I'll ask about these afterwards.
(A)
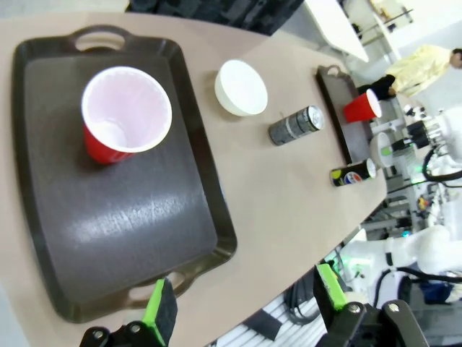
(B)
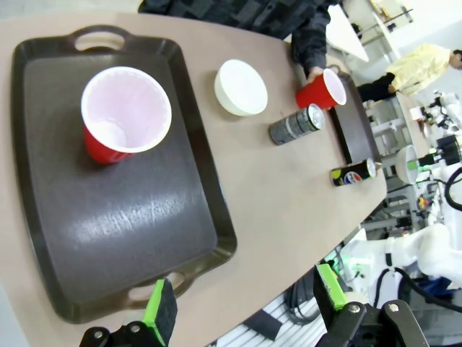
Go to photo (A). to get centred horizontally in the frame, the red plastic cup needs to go right.
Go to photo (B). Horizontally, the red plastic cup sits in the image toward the right.
